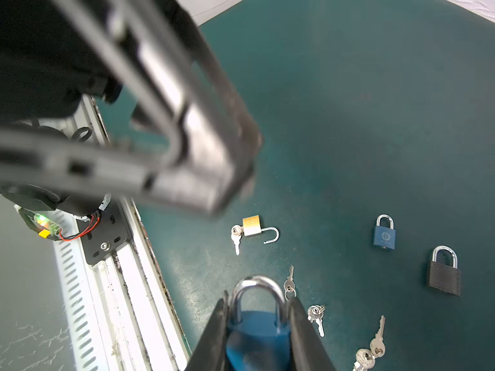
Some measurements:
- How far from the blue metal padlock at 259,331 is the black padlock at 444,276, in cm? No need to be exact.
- Straight line: 28 centimeters.
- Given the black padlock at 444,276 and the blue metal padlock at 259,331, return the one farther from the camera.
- The black padlock is more distant.
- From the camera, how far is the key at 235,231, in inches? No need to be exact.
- The depth is 13 inches.
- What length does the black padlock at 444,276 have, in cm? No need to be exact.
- It's about 5 centimeters long.
